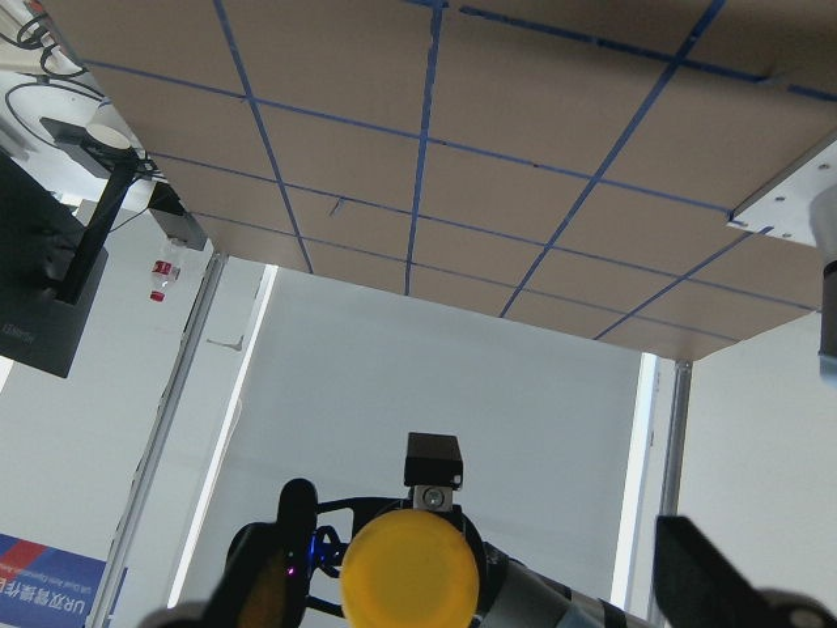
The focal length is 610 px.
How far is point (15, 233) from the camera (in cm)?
111.4
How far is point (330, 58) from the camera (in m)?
0.71
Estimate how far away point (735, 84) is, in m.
0.60
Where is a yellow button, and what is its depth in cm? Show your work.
Position in the image: (394, 548)
Endpoints: (343, 569), (476, 569)
Size in the image = 476 - 343 = 133 px
Real size ≈ 7.1 cm
Depth = focal length · real size / size in the image = 610 · 7.1 / 133 = 32.6 cm
